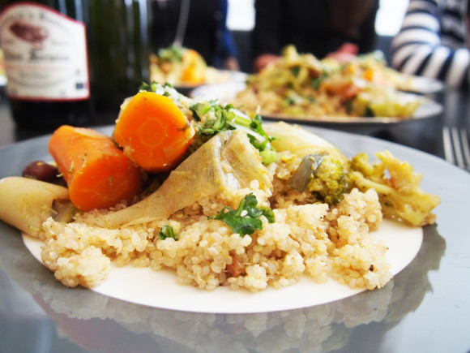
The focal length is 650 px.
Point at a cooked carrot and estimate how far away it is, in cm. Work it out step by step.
Location: (93, 168)
Edges: (54, 131), (130, 200)
Span in the image = √((130 - 54)² + (200 - 131)²) = 103 px
Actual span ≈ 4.8 cm
Depth = focal length × actual span / span in the image = 650 × 4.8 / 103 = 30.3 cm
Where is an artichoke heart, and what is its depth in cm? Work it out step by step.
Location: (200, 178)
Edges: (106, 226), (257, 151)
Span in the image = √((257 - 106)² + (226 - 151)²) = 169 px
Actual span ≈ 7.5 cm
Depth = focal length × actual span / span in the image = 650 × 7.5 / 169 = 28.8 cm
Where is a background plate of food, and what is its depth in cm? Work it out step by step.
Location: (302, 116)
Edges: (190, 94), (438, 114)
Span in the image = √((438 - 190)² + (114 - 94)²) = 249 px
Actual span ≈ 21.8 cm
Depth = focal length × actual span / span in the image = 650 × 21.8 / 249 = 56.9 cm
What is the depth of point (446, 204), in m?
0.335
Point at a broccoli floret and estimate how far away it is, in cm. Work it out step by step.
Location: (395, 187)
Edges: (354, 157), (434, 219)
Span in the image = √((434 - 354)² + (219 - 157)²) = 101 px
Actual span ≈ 5.1 cm
Depth = focal length × actual span / span in the image = 650 × 5.1 / 101 = 32.8 cm
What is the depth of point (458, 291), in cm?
25.8
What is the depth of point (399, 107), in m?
0.537
